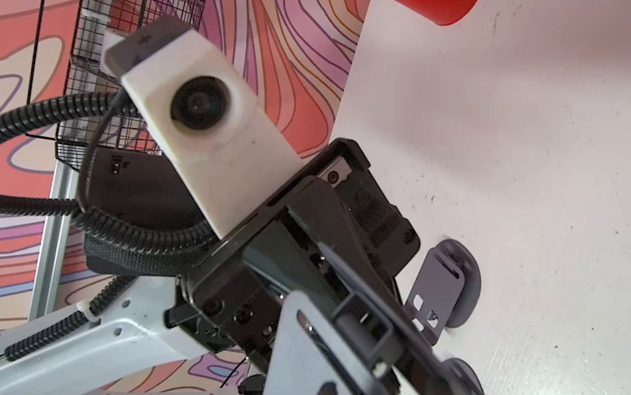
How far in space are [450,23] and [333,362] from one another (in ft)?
1.571

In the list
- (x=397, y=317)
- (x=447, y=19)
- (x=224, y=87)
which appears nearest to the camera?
(x=397, y=317)

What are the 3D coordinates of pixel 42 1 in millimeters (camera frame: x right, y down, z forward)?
(-343, -237, 573)

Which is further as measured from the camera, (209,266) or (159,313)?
(159,313)

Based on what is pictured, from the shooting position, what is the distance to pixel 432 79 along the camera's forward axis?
1.661 ft

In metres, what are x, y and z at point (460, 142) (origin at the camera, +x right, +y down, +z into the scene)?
(0.172, -0.061, 0.447)

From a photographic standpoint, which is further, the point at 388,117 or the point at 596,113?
the point at 388,117

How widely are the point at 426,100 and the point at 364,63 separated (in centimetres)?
19.9

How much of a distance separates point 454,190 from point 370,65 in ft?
0.980

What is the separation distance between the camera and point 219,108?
155 mm

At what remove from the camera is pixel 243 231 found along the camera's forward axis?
188mm

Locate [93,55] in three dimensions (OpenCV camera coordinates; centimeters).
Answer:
(-29.9, -18.7, 61.1)

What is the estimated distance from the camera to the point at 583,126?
31.3 centimetres

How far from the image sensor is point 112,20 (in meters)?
0.610

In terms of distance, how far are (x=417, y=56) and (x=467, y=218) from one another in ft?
0.789

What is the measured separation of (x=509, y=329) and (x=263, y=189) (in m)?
0.287

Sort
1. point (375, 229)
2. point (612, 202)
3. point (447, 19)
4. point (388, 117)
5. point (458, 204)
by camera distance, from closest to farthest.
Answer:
1. point (375, 229)
2. point (612, 202)
3. point (458, 204)
4. point (447, 19)
5. point (388, 117)

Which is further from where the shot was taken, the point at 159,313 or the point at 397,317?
the point at 159,313

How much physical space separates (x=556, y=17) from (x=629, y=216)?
0.640 ft

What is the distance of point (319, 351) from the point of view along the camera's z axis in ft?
0.376

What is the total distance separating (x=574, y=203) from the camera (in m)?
0.314

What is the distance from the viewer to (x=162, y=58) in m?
0.149

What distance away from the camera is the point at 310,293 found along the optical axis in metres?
0.150
